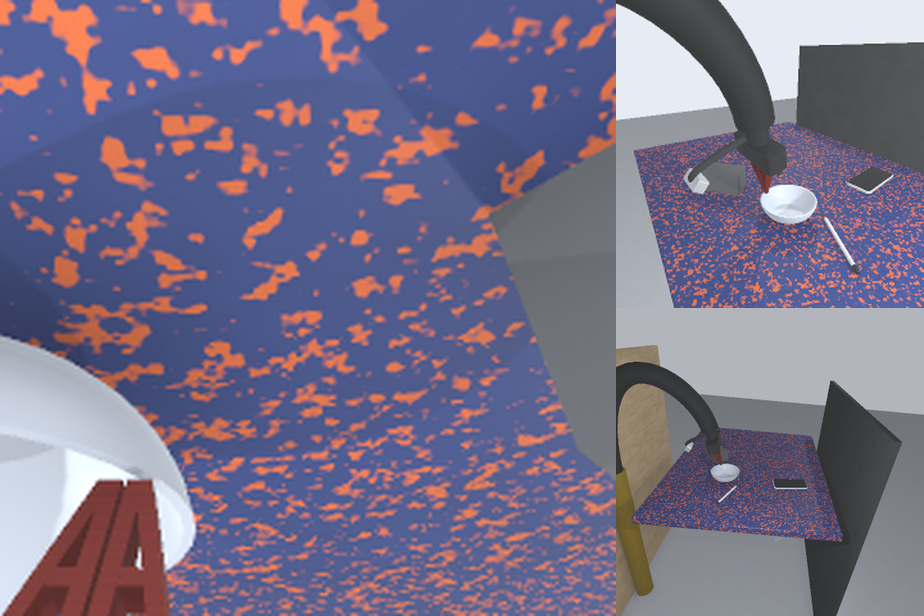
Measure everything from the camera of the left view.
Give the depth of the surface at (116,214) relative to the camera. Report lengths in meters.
0.136 meters.
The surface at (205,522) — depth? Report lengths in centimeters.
26.9 centimeters.
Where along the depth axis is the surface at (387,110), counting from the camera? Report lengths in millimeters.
125 millimeters.
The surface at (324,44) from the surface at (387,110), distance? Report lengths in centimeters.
1.8 centimeters.
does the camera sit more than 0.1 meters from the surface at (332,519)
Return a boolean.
True
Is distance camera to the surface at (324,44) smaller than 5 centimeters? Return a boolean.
False
